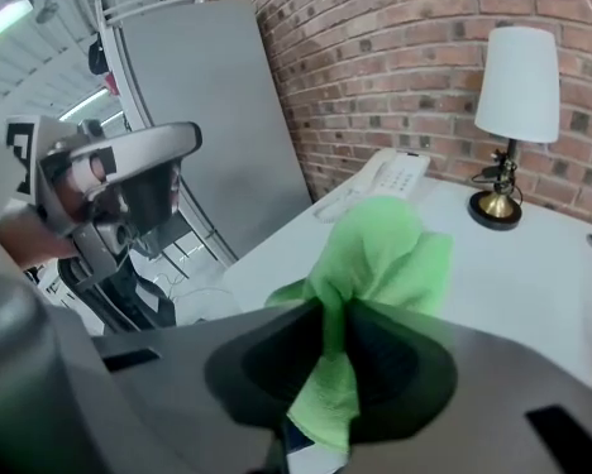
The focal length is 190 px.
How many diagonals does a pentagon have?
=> A pentagon has five diagonals.
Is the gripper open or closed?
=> Closed, pinching something
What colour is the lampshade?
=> White
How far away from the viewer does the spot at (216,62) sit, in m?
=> 0.507 m.
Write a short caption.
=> A gripper holds a piece of fabric over a white table with a lamp and a telephone, beside a brick wall.
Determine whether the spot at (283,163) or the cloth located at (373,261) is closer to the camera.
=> The cloth located at (373,261).
